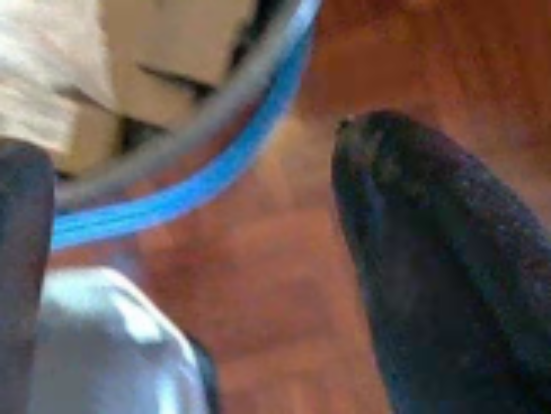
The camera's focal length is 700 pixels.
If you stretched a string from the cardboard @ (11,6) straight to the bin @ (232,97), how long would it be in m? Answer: 0.184
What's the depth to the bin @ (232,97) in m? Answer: 0.245
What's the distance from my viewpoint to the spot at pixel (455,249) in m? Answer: 0.069
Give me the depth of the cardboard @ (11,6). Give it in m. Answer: 0.360
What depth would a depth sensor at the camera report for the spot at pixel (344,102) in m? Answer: 0.565
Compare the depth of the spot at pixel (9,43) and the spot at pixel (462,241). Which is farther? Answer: spot at pixel (9,43)
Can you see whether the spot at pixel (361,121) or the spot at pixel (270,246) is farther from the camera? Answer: spot at pixel (270,246)
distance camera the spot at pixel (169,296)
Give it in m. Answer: 0.548
